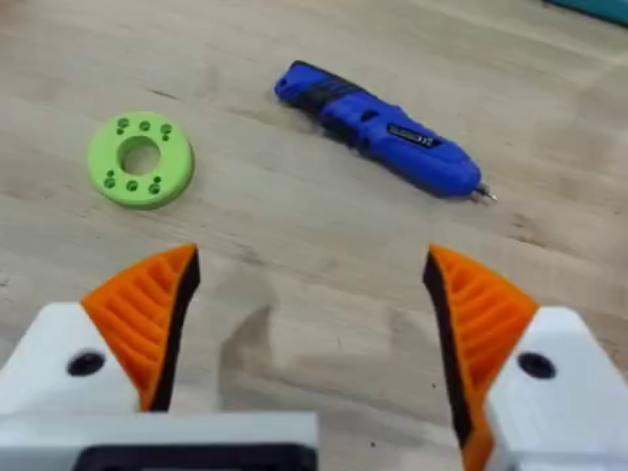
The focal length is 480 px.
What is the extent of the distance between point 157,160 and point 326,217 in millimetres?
167

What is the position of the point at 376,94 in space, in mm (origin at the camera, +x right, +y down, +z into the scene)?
(63, -144, 489)

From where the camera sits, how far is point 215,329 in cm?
41.7

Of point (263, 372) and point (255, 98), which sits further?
point (255, 98)

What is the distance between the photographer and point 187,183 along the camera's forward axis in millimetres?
443

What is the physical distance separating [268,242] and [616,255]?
339 millimetres

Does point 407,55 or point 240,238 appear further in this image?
point 407,55

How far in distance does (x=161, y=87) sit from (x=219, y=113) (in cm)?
6.3

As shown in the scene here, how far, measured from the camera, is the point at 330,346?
1.395ft

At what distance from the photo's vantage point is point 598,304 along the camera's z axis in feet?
1.519

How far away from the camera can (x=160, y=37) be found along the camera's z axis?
1.565 feet

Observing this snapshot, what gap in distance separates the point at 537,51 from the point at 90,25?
46.8 centimetres

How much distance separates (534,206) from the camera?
48.0 centimetres

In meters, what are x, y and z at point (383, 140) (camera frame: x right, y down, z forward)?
(0.063, -0.086, 0.436)

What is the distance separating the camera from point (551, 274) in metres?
0.465

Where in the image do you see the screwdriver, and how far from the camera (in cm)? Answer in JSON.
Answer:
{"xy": [378, 127], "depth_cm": 43.5}

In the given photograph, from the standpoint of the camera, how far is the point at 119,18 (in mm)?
477
